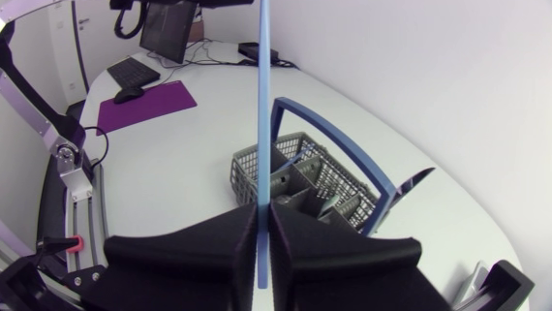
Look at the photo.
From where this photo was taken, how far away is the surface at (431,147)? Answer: Approximately 61.8 centimetres.
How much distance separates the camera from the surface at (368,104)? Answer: 79.1 centimetres.
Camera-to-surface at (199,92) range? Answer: Somewhere near 74.4 centimetres.
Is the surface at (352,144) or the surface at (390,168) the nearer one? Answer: I'd say the surface at (352,144).
